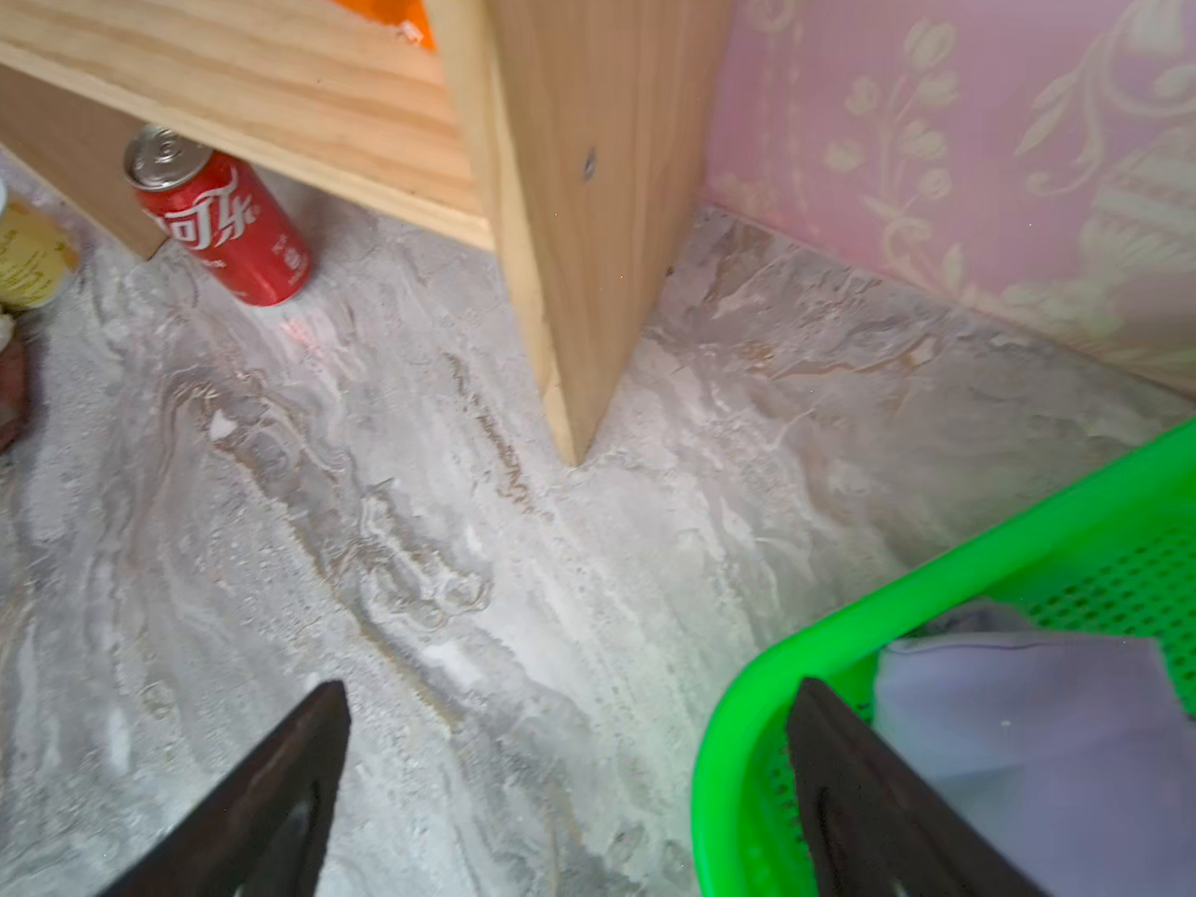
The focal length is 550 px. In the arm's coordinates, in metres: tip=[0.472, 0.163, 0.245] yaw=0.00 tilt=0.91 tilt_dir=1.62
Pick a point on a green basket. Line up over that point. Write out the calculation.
Green basket: pixel (1182, 547)
Going straight down, the gripper lands at: (583, 692)
Error right in the picture ≈ 0.340 m
Error up in the picture ≈ 0.072 m
Picture right, in the arm's axes = (cos(yaw), sin(yaw)) = (cos(0.00), sin(0.00)) = (1.000, 0.000)
Picture up, in the arm's axes = (-sin(yaw), cos(yaw)) = (0.000, 1.000)
Move = error right × picture right + error up × picture up = 0.340 × (1.000, 0.000) + 0.072 × (0.000, 1.000) = (0.340, 0.072) m
Target = tip + move = (0.472, 0.163) + (0.340, 0.072) = (0.812, 0.235) m
Length of the move = √(0.340² + 0.072²) = 0.348 m
Lined up before the move (within 0.02 m)? 0.348 ≥ 0.02, so no
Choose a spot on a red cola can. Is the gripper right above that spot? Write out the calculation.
Red cola can: pixel (206, 197)
Going straight down, the gripper lands at: (583, 692)
Error right in the picture ≈ -0.219 m
Error up in the picture ≈ 0.242 m
Picture right, in the arm's axes = (cos(yaw), sin(yaw)) = (cos(0.00), sin(0.00)) = (1.000, 0.000)
Picture up, in the arm's axes = (-sin(yaw), cos(yaw)) = (0.000, 1.000)
Move = error right × picture right + error up × picture up = -0.219 × (1.000, 0.000) + 0.242 × (0.000, 1.000) = (-0.219, 0.242) m
Target = tip + move = (0.472, 0.163) + (-0.219, 0.242) = (0.253, 0.405) m
Length of the move = √((-0.219)² + 0.242²) = 0.326 m
Lined up (within 0.02 m)? 0.326 ≥ 0.02, so no
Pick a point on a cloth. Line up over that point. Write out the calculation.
Cloth: pixel (1041, 726)
Going straight down, the gripper lands at: (583, 692)
Error right in the picture ≈ 0.173 m
Error up in the picture ≈ -0.008 m
Picture right, in the arm's axes = (cos(yaw), sin(yaw)) = (cos(0.00), sin(0.00)) = (1.000, 0.000)
Picture up, in the arm's axes = (-sin(yaw), cos(yaw)) = (0.000, 1.000)
Move = error right × picture right + error up × picture up = 0.173 × (1.000, 0.000) + (-0.008) × (0.000, 1.000) = (0.173, -0.008) m
Target = tip + move = (0.472, 0.163) + (0.173, -0.008) = (0.645, 0.155) m
Length of the move = √(0.173² + (-0.008)²) = 0.173 m
Lined up before the move (within 0.02 m)? 0.173 ≥ 0.02, so no
